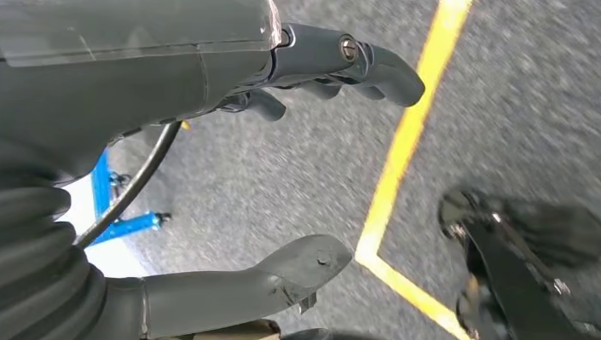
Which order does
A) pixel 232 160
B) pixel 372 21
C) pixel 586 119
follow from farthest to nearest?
pixel 232 160, pixel 372 21, pixel 586 119

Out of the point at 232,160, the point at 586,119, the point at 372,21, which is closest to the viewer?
the point at 586,119

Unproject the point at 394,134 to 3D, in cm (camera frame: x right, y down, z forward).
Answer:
(10.0, -3.8, 39.1)

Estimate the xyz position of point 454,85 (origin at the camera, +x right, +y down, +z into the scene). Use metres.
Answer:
(0.144, -0.078, 0.338)

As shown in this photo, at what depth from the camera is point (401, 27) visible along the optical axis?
14.45 inches

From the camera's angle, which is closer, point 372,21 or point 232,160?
point 372,21

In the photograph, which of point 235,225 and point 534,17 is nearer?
point 534,17

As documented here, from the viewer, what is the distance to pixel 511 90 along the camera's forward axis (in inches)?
11.97

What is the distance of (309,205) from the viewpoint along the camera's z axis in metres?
0.502

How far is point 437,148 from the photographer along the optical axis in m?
0.359

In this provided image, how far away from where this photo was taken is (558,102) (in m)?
0.281

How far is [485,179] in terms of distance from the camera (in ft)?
1.083

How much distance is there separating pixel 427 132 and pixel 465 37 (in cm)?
9.2

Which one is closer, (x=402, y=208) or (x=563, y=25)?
(x=563, y=25)

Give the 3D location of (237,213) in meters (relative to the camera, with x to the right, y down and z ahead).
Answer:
(-0.106, 0.074, 0.632)

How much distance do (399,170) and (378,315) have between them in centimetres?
18.8

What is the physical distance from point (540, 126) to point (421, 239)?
6.30 inches

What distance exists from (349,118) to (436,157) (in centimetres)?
11.5

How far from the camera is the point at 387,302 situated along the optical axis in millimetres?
434

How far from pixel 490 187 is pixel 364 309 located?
229 millimetres

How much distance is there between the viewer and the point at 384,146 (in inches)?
15.85

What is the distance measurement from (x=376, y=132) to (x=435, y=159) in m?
0.074

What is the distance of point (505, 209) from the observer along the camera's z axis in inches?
12.54
